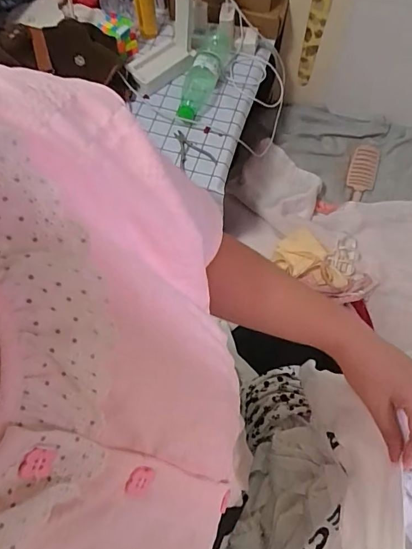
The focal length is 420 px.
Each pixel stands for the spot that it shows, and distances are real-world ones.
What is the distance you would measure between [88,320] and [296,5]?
1.323 m

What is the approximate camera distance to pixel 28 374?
200 mm

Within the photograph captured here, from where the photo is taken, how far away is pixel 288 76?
1060 mm

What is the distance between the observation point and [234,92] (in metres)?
0.884

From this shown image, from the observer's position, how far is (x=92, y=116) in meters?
0.236

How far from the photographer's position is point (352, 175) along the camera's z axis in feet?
3.518

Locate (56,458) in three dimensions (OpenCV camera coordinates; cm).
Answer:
(-7.3, 9.1, 20.7)

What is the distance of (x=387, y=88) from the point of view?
1.124 m

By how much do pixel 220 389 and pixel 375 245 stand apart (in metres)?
0.832

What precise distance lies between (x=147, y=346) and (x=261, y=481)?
513 mm

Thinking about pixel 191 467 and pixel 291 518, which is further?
pixel 291 518

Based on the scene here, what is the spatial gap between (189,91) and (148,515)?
845 millimetres

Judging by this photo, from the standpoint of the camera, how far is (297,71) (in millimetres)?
1040

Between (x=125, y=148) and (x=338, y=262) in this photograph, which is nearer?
(x=125, y=148)

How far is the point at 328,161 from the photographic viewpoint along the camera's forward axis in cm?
108.9

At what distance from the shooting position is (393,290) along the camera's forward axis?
0.974 m

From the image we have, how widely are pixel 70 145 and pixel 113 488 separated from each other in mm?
181

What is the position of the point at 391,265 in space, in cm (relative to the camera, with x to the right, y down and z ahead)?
(44.0, -2.3, 99.1)

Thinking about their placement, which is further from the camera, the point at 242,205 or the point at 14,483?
the point at 242,205

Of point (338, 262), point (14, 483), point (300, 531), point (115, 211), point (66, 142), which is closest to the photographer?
point (14, 483)

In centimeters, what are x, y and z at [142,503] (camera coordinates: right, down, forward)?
(-3.6, 12.8, 23.4)

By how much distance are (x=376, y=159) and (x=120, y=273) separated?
0.998m

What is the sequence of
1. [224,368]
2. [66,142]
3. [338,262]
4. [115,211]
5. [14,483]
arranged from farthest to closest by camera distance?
[338,262] → [224,368] → [115,211] → [66,142] → [14,483]
